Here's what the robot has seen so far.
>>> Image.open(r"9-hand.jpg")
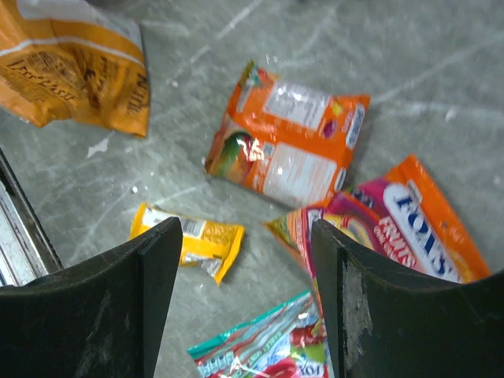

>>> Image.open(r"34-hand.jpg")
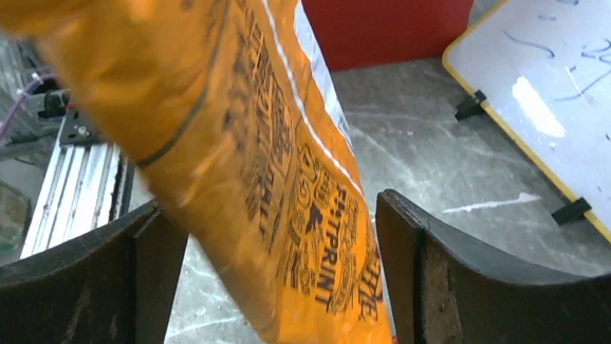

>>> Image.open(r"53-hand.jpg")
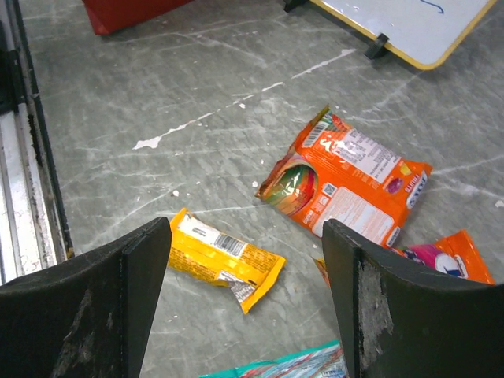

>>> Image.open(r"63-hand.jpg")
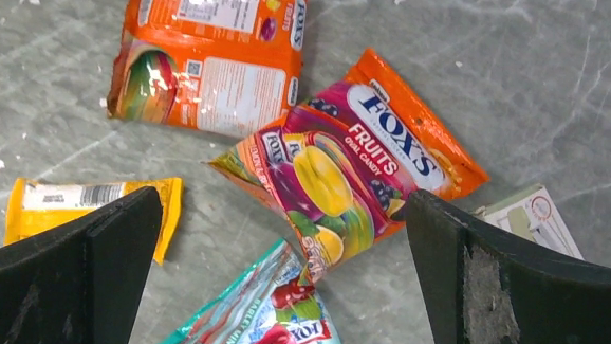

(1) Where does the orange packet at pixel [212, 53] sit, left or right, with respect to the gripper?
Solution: left
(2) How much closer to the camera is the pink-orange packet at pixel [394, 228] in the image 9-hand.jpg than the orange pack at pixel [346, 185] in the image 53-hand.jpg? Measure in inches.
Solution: 1.8 inches
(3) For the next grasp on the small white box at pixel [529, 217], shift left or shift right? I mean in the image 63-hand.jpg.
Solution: right
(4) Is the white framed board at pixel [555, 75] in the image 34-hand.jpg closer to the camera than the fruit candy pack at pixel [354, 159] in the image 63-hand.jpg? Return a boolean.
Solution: false
